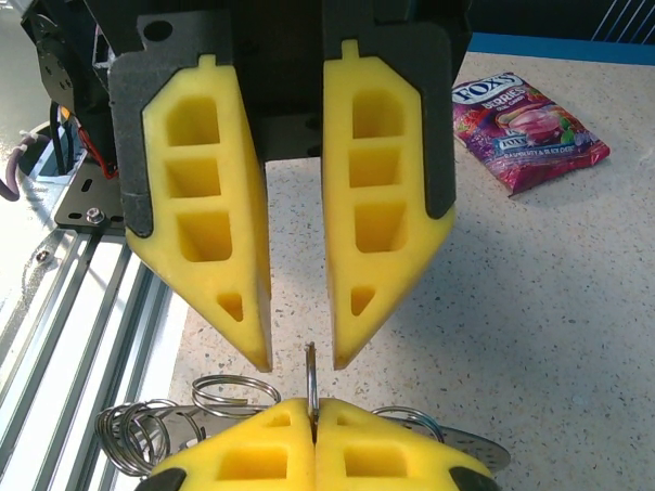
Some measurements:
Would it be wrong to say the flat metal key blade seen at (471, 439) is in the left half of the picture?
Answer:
yes
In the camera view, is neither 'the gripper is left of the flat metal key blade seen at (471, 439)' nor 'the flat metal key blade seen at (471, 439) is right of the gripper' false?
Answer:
yes
